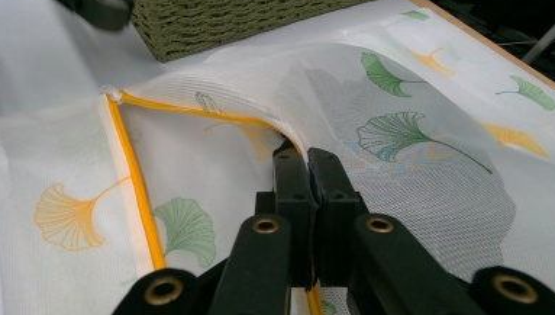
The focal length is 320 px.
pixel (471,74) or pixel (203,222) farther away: pixel (471,74)
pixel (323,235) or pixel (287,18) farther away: pixel (287,18)
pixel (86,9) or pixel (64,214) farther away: pixel (64,214)
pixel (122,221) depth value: 8 inches
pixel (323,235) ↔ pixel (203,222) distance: 5 inches
